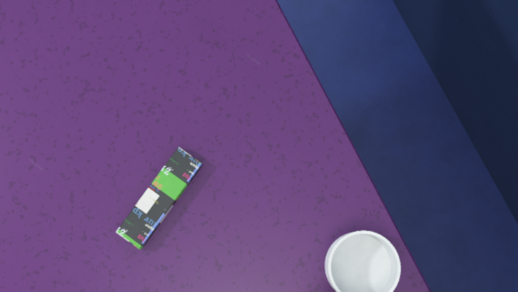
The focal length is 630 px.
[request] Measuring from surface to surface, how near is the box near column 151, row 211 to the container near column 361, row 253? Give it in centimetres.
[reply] 14.1
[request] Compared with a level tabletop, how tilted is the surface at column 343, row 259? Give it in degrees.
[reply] 0
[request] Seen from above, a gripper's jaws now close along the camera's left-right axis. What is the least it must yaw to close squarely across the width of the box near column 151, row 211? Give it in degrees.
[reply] 35
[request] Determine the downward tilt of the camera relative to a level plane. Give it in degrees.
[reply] 81
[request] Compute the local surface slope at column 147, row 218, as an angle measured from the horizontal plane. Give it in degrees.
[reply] 0
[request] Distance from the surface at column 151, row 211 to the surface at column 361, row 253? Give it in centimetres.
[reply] 19.7
